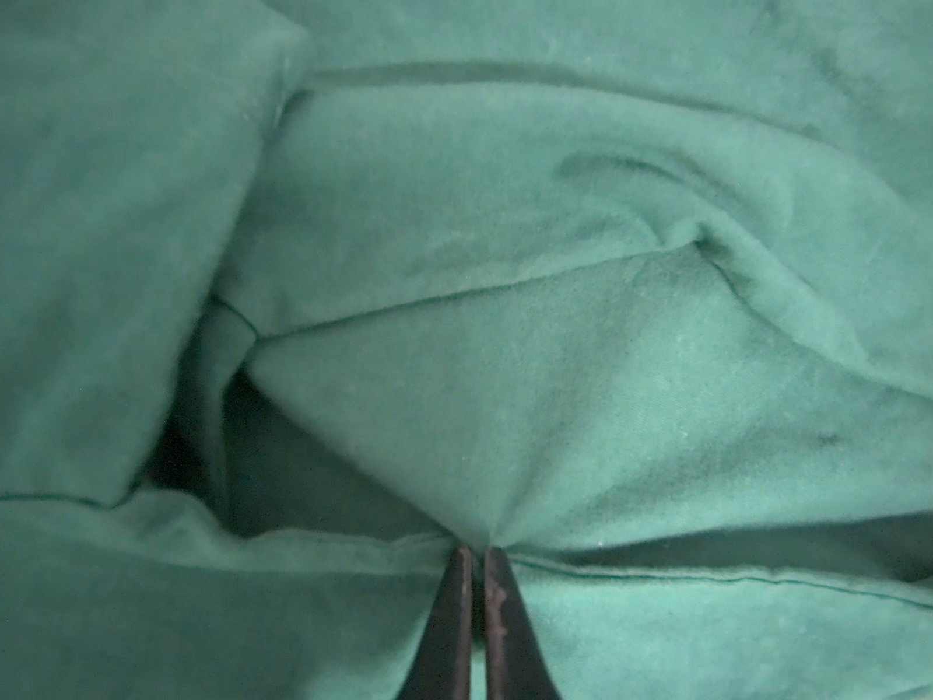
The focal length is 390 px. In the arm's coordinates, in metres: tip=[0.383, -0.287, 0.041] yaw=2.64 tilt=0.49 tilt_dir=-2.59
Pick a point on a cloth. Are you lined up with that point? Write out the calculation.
Cloth: pixel (587, 287)
Going straight down, the gripper lands at: (460, 540)
Error right in the picture ≈ 0.033 m
Error up in the picture ≈ 0.066 m
Picture right, in the arm's axes = (cos(yaw), sin(yaw)) = (cos(2.64), sin(2.64)) = (-0.877, 0.481)
Picture up, in the arm's axes = (-sin(yaw), cos(yaw)) = (-0.481, -0.877)
Move = error right × picture right + error up × picture up = 0.033 × (-0.877, 0.481) + 0.066 × (-0.481, -0.877) = (-0.061, -0.042) m
Target = tip + move = (0.383, -0.287) + (-0.061, -0.042) = (0.322, -0.329) m
Distance to move = √((-0.061)² + (-0.042)²) = 0.074 m
Lined up (within 0.02 m)? 0.074 ≥ 0.02, so no
